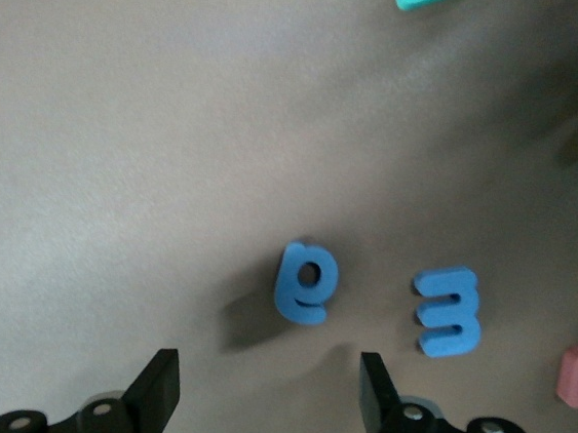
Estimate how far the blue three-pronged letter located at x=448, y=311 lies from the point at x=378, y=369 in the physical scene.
4.7 cm

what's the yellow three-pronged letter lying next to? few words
It's blue, not yellow; next to another blue letter

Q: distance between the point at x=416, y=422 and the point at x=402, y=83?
12.0 cm

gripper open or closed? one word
Open

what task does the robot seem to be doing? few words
Probably picking up toy letters

